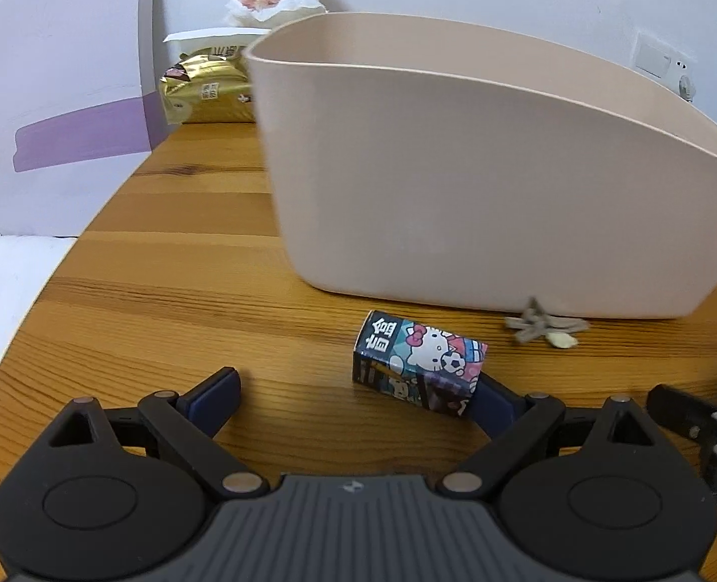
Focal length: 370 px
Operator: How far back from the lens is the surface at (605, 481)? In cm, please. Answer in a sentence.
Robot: Relative to the camera, the surface at (605, 481) sits at a depth of 5.2 centimetres.
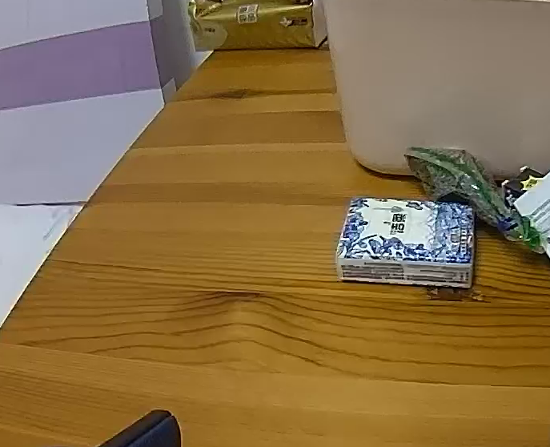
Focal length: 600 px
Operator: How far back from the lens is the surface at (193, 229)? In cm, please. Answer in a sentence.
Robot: Relative to the camera, the surface at (193, 229) sits at a depth of 35.5 centimetres.
